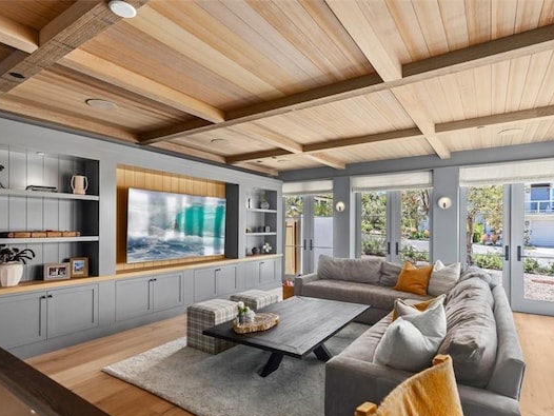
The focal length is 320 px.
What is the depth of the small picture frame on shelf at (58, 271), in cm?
361.1
